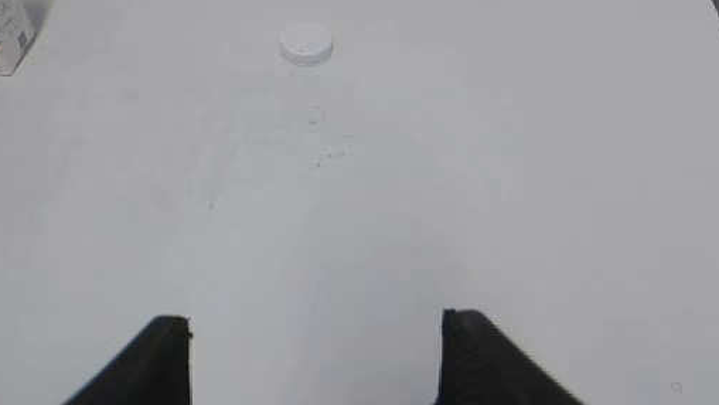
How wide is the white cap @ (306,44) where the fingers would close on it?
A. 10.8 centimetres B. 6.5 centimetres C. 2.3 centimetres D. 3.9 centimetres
D.
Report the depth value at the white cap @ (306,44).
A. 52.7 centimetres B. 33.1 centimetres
A.
